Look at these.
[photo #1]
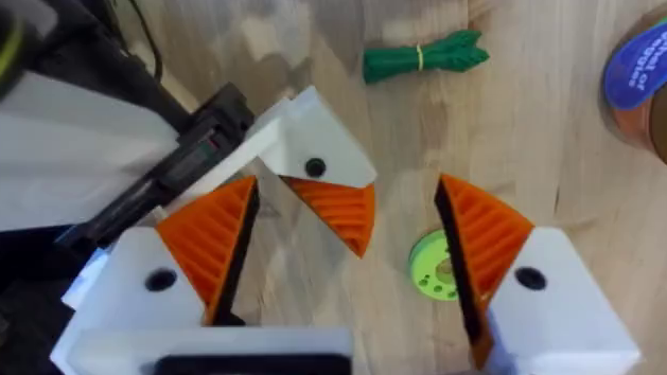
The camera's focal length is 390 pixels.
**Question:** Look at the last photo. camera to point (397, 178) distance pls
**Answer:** Around 38.2 centimeters.

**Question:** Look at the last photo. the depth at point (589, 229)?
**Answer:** The camera is 41.0 centimeters from point (589, 229).

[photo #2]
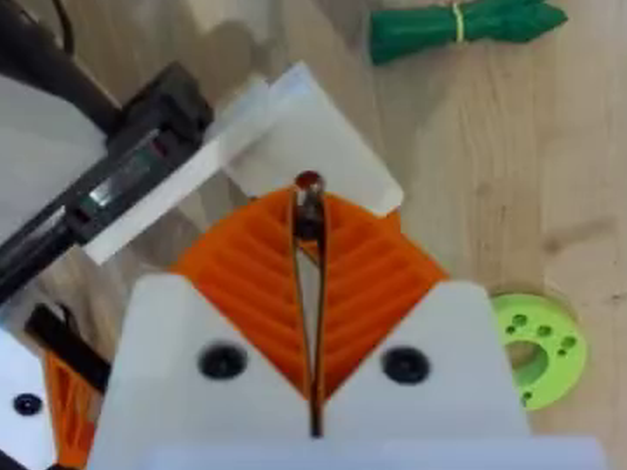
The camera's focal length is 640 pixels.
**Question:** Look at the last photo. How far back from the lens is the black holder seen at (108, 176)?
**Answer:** Somewhere near 17.8 centimeters.

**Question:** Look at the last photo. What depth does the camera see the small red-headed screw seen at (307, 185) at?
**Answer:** 19.7 centimeters from the camera.

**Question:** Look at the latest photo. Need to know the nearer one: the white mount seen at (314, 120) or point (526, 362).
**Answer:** That's the white mount seen at (314, 120).

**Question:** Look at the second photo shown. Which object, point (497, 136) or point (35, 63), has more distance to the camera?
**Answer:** The farther one is point (497, 136).

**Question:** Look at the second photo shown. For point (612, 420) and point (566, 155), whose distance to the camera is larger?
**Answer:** Farther: point (612, 420)

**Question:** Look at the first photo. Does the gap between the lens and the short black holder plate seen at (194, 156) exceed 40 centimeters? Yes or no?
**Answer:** no

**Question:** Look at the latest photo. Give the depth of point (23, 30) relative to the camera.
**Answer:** Close to 18.3 centimeters.

